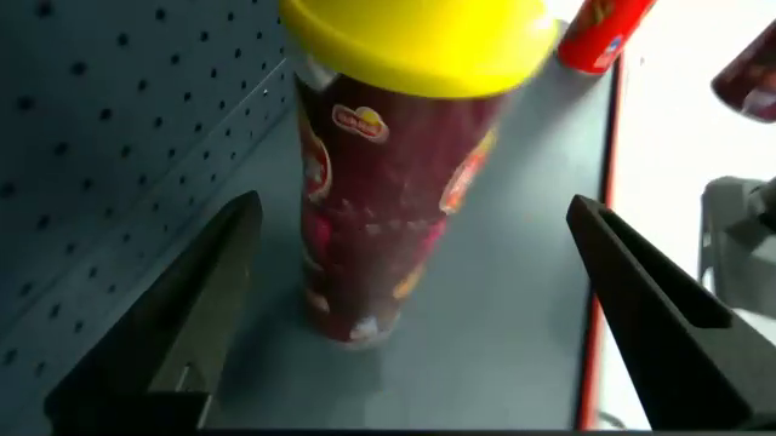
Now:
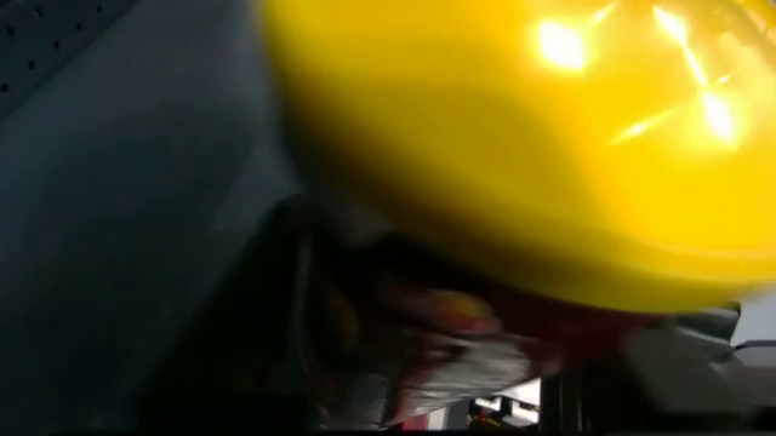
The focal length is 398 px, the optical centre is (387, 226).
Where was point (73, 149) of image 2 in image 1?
[294, 190]
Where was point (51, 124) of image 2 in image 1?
[276, 166]
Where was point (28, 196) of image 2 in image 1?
[266, 229]
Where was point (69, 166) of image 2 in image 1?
[293, 205]
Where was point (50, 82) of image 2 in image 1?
[272, 130]
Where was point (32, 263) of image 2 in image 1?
[273, 288]
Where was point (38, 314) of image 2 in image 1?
[280, 332]
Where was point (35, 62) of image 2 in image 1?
[270, 115]
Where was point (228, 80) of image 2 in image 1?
hidden
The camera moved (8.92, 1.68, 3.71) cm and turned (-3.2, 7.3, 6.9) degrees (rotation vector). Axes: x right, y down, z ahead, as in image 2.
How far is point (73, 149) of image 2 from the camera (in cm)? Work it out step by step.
Same point in image 1: (294, 190)
Lens distortion: small
Without the rotation = (294, 190) rotated by (3.2, -7.3, -6.9) degrees = (233, 181)
Parallax in x = 233 - 73 = 160 px
Pixels from centre = 233 - 387 = -154 px
Depth = (focal length * move right - pixels from centre * move ahead) / parallax = (398 * 8.92 - (-154) * 3.71) / 160 = (3550.16 - (-571.34)) / 160 = 4121.5 / 160 = 25.8 cm
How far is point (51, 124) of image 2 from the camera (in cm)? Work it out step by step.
Same point in image 1: (276, 166)
Lens distortion: small
Without the rotation = (276, 166) rotated by (3.2, -7.3, -6.9) degrees = (209, 157)
Parallax in x = 209 - 51 = 158 px
Pixels from centre = 209 - 387 = -178 px
Depth = (focal length * move right - pixels from centre * move ahead) / parallax = (398 * 8.92 - (-178) * 3.71) / 158 = (3550.16 - (-660.38)) / 158 = 4210.54 / 158 = 26.6 cm
